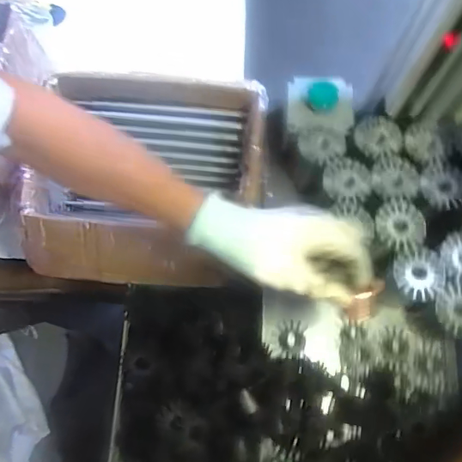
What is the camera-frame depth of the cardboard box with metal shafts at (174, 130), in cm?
64.6
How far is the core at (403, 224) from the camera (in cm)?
51.4
